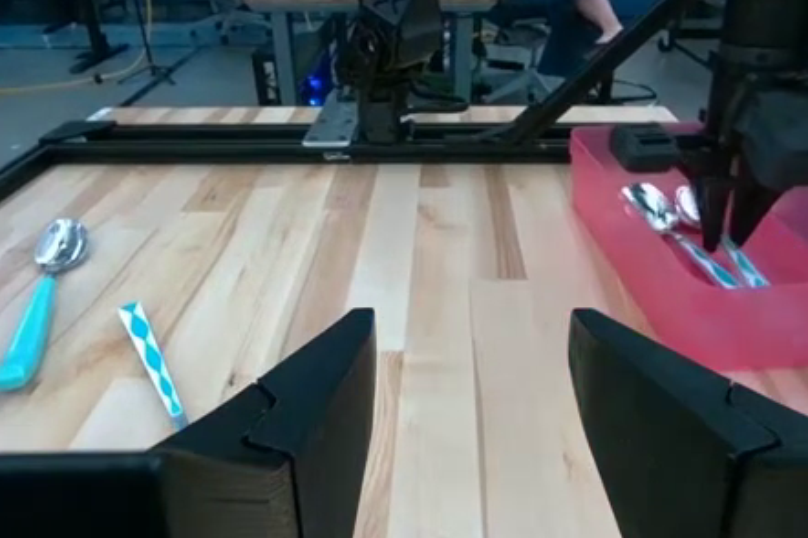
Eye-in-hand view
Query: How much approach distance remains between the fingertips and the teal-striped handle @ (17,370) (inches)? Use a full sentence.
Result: Counting only the direction the gripper points, the teal-striped handle @ (17,370) is ahead of the jaw tips by 7.9 in.
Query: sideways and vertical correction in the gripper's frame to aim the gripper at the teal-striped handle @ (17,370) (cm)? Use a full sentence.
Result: The alignment correction needed for the teal-striped handle @ (17,370) in the gripper's frame is 24.8 cm to the left and 13.9 cm down.
